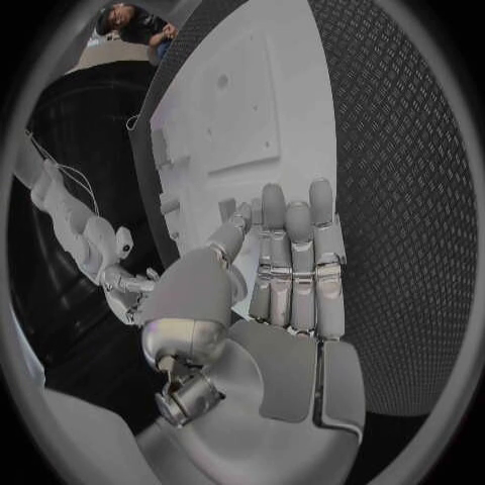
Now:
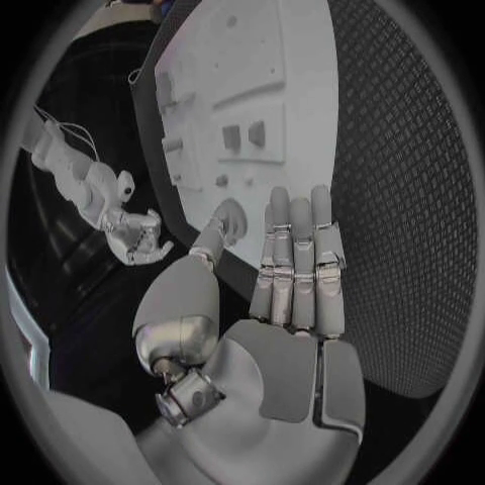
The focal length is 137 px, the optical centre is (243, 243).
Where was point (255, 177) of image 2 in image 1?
[253, 247]
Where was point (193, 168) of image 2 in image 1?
[191, 230]
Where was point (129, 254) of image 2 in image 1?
[129, 314]
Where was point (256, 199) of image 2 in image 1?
[255, 267]
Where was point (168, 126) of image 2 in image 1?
[165, 183]
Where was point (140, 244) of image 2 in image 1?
[140, 303]
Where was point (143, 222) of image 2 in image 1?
[142, 287]
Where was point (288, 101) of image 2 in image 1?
[284, 174]
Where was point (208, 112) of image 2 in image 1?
[204, 178]
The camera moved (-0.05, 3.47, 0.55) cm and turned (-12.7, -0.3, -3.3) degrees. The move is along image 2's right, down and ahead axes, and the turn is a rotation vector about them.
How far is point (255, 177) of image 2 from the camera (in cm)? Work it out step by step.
In image 1: (253, 247)
Lens distortion: too large to triangulate
Depth ≈ 17.0 cm
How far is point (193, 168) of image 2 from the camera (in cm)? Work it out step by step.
In image 1: (191, 230)
Lens distortion: too large to triangulate
Depth ≈ 23.5 cm
